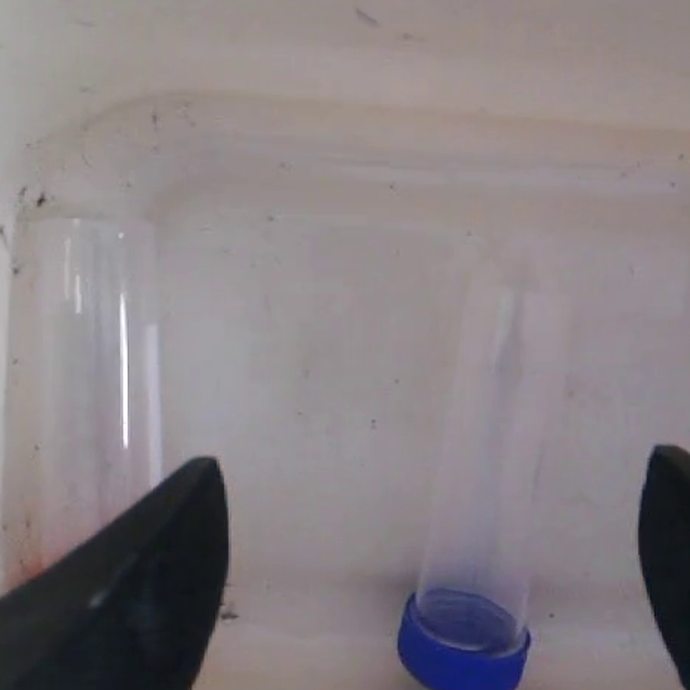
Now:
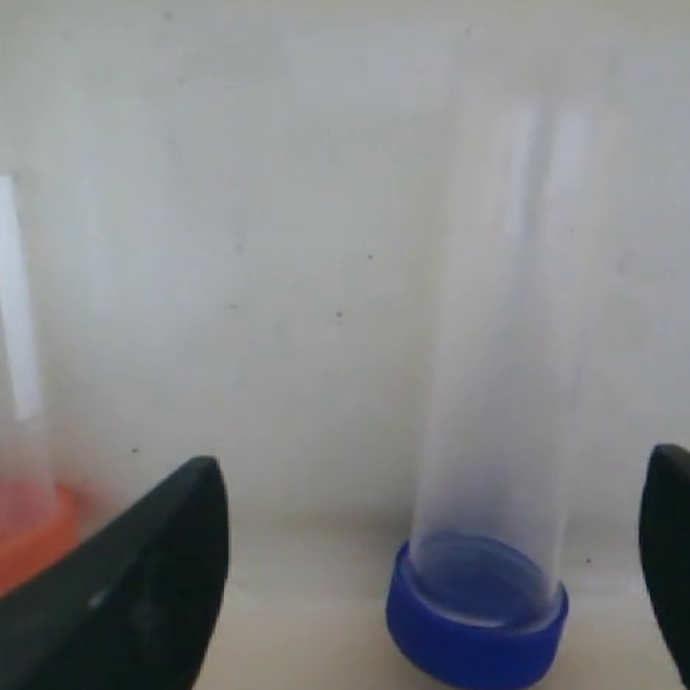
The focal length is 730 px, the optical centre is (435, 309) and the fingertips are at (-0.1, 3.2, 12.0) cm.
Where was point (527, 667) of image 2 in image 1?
[500, 682]
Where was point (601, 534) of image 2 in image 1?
[558, 597]
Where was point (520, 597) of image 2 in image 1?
[495, 632]
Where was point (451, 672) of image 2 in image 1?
[445, 683]
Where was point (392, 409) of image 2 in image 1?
[405, 493]
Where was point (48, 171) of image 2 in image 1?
[183, 320]
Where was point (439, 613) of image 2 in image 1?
[437, 640]
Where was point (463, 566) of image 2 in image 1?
[454, 611]
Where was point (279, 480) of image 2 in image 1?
[320, 545]
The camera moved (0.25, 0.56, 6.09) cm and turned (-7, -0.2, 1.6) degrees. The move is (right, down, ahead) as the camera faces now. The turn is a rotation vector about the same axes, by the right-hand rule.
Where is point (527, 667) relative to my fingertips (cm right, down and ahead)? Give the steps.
In image 1: (500, 682)
Lens distortion: small
With the camera's turn undone = (500, 682) rotated by (7, 0.2, -1.6) degrees = (508, 574)
Parallax in y = 574 − 667 = -93 px
Pixels from centre = 574 − 309 = 265 px
Depth = (focal length × move down − pixels from centre × move ahead) ÷ parallax = (730 × 0.56 − 265 × 6.09) ÷ (-93) = (408.8 − 1613.85) ÷ (-93) = -1205.05 ÷ (-93) = 13.0 cm
Right of the camera = (x − centre x) × depth ÷ focal length = (527 − 435) × 13.0 ÷ 730 = 1.6 cm
Down from the camera = (y − centre y) × depth ÷ focal length = (667 − 309) × 13.0 ÷ 730 = 6.4 cm
From the fingertips = (right, down, depth) − fingertips = (1.6, 6.4, 13.0) − (-0.1, 3.2, 12.0) = (1.7, 3.2, 1.0) cm
Between the fingers? no
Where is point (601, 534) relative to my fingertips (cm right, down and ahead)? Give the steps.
In image 1: (558, 597)
Lens distortion: small
With the camera's turn undone = (558, 597) rotated by (7, 0.2, -1.6) degrees = (562, 495)
Parallax in x = 562 − 601 = -39 px
Pixels from centre = 562 − 435 = 127 px
Depth = (focal length × move right − pixels from centre × move ahead) ÷ parallax = (730 × 0.25 − 127 × 6.09) ÷ (-39) = (182.5 − 773.43) ÷ (-39) = -590.93 ÷ (-39) = 15.2 cm
Right of the camera = (x − centre x) × depth ÷ focal length = (601 − 435) × 15.2 ÷ 730 = 3.5 cm
Down from the camera = (y − centre y) × depth ÷ focal length = (534 − 309) × 15.2 ÷ 730 = 4.7 cm
From the fingertips = (right, down, depth) − fingertips = (3.5, 4.7, 15.2) − (-0.1, 3.2, 12.0) = (3.6, 1.5, 3.2) cm
Between the fingers? no
